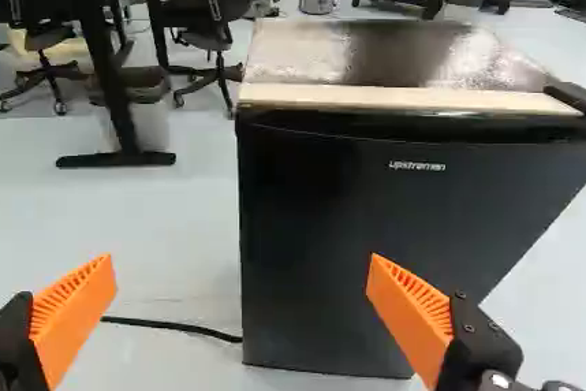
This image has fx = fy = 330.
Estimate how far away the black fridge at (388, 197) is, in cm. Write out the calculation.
Physical size ≈ 45.8 cm
Opposite edges: (237, 199), (575, 196)
Size in pixels = √((575 − 237)² + (199 − 196)²) = 338 px
Depth = focal length × physical size / size in pixels = 330 × 45.8 / 338 = 44.7 cm
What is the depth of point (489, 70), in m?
0.488
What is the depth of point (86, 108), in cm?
191.4
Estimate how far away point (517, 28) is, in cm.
333.9
